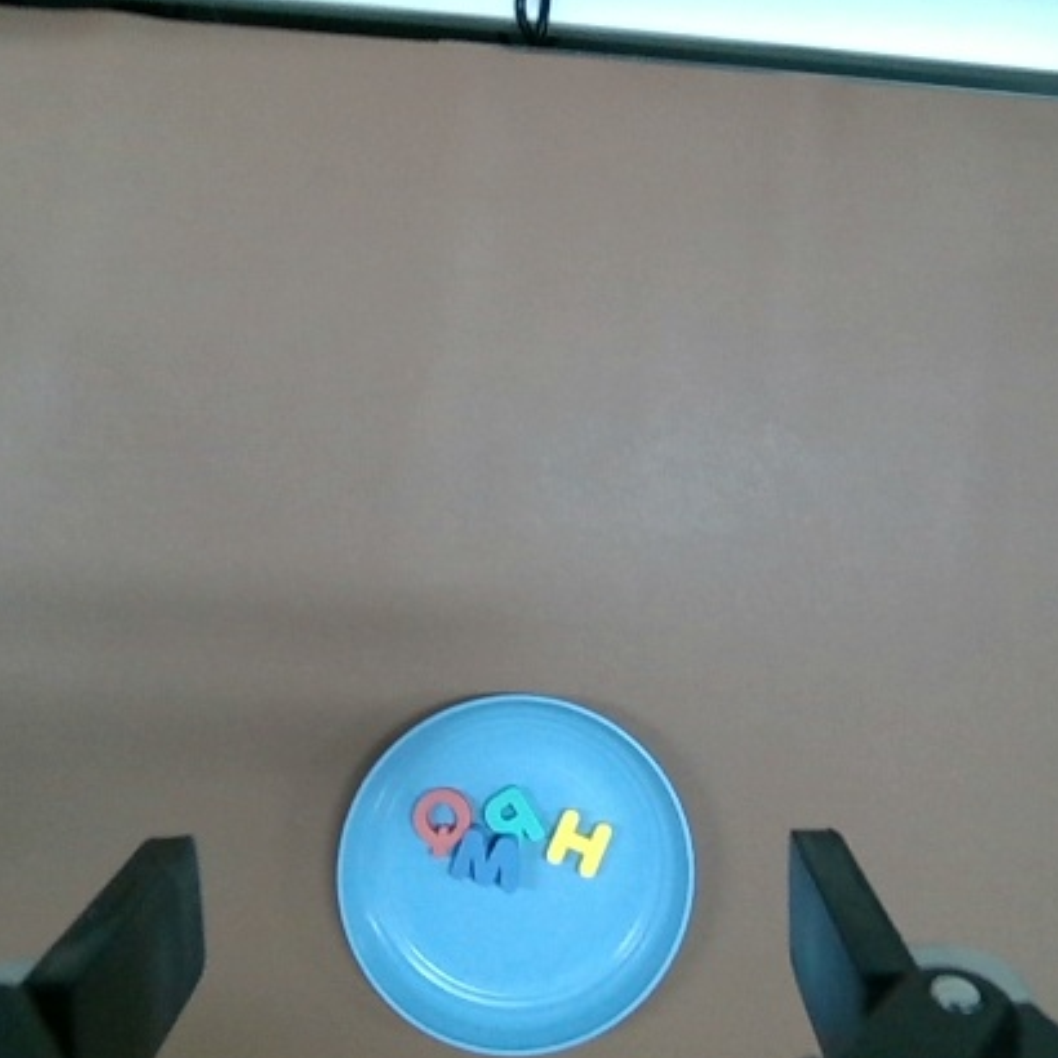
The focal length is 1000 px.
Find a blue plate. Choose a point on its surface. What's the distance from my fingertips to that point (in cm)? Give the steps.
Where the fingertips would meet: pixel (497, 845), depth ≈ 16.4 cm
Blue plate: pixel (509, 953), depth ≈ 56.6 cm
Ahead = object depth - fingertip depth = 56.6 - 16.4 = 40.2 cm
Right of the fingertips ≈ -2.0 cm
Down from the fingertips ≈ 20.9 cm
Straight-line distance = sqrt(ahead^2 + right^2 + down^2) = sqrt(40.2^2 + (-2.0)^2 + 20.9^2) = 45.4 cm
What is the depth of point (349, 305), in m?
0.59
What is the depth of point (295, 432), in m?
0.58
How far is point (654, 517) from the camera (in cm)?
58.7
